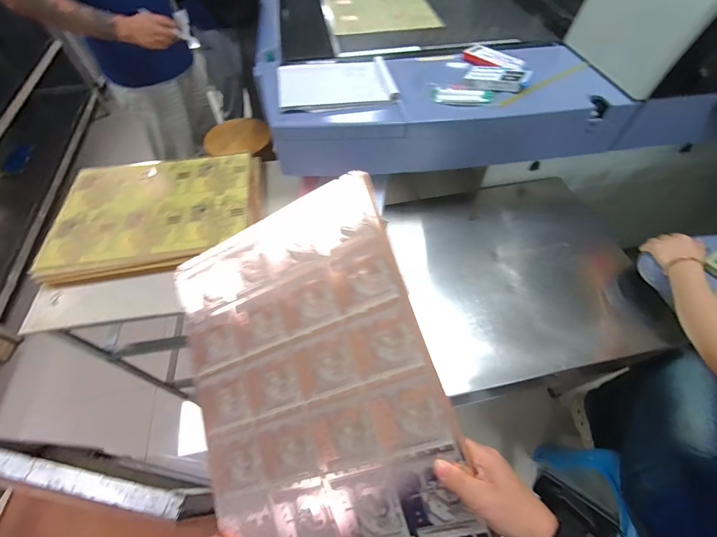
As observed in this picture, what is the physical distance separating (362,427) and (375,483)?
0.200 ft

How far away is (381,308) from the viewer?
0.388 m

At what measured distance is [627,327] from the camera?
0.831 m

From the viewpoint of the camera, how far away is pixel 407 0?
1.195 m

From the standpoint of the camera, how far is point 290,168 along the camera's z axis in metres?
0.870

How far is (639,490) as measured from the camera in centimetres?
67.8

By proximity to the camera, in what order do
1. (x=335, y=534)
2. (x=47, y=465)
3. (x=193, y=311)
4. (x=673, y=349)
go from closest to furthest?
1. (x=335, y=534)
2. (x=193, y=311)
3. (x=47, y=465)
4. (x=673, y=349)

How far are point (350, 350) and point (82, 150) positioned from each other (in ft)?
8.225

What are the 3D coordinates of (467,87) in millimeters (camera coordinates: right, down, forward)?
(293, -488, 846)

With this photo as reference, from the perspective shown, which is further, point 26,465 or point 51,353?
point 51,353

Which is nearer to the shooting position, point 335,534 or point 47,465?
point 335,534

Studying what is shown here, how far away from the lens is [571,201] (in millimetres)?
1128

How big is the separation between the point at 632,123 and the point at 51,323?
1.541 meters

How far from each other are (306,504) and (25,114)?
2.367 m

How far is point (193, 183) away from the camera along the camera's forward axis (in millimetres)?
911

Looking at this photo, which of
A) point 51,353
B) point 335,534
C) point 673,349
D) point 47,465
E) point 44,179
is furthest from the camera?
point 44,179

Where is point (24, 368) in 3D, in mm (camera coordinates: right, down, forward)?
(-1416, 427, 1330)

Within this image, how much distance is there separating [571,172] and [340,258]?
0.971 meters

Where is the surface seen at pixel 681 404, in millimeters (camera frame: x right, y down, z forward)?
(712, 300, 690)

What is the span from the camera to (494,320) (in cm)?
77.1

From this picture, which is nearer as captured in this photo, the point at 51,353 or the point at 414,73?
the point at 414,73

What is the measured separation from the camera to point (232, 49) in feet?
4.729

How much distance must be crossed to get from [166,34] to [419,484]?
1.237 m
